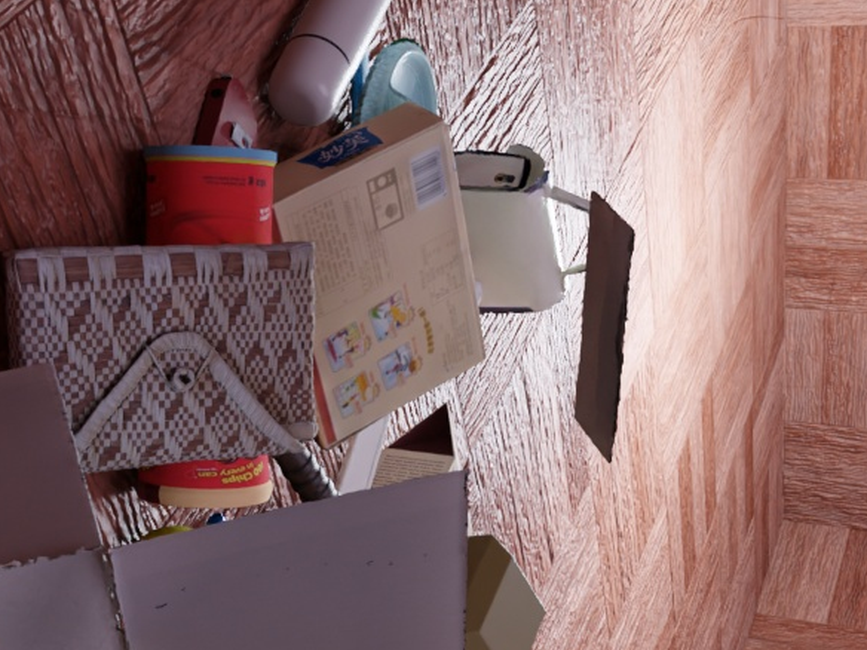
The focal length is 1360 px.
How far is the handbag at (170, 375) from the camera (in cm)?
76.7
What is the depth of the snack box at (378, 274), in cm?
98.4
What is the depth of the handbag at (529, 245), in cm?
122.9
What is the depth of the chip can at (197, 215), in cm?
84.3
